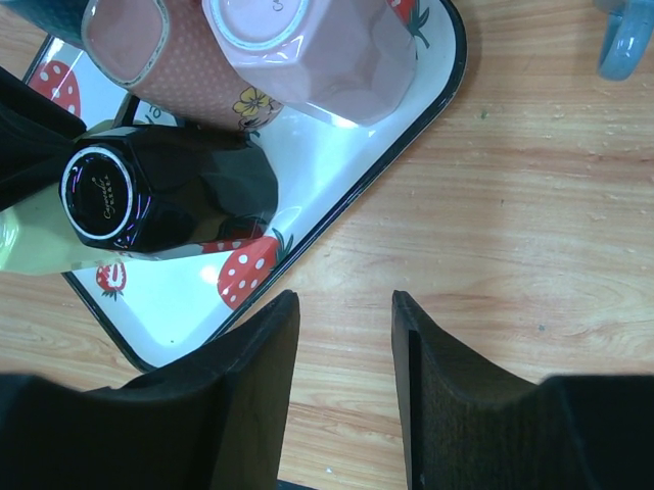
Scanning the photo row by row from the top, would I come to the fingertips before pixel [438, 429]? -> Yes.
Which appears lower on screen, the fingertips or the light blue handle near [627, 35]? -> In the photo, the fingertips appear lower than the light blue handle near [627, 35].
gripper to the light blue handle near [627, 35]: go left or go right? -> That's right.
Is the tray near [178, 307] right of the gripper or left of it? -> I'd say left.
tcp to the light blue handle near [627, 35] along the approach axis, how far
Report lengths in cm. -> 10.1 cm in the pointing direction.
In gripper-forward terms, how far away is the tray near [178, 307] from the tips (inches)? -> That'd be 4.2 in.
